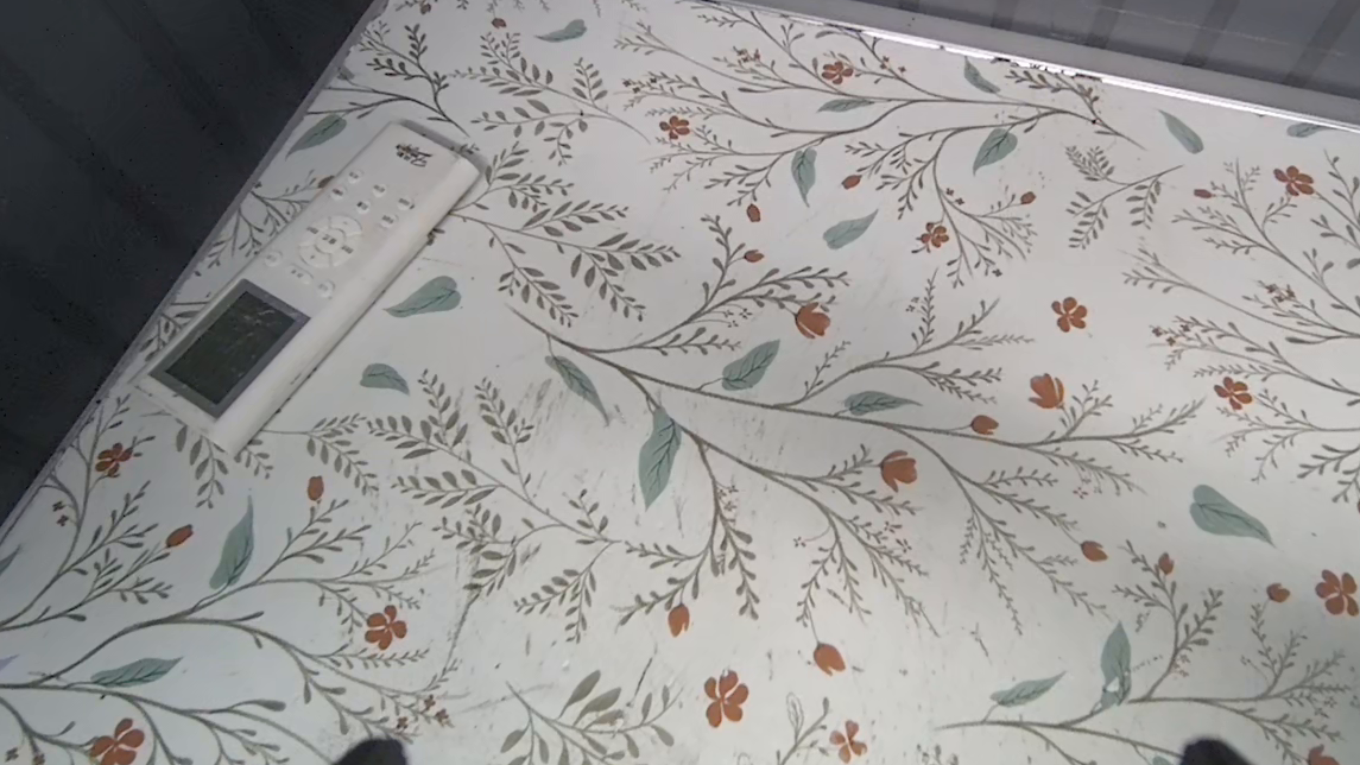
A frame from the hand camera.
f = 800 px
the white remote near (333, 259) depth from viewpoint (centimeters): 35.0
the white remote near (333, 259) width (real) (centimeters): 5.3
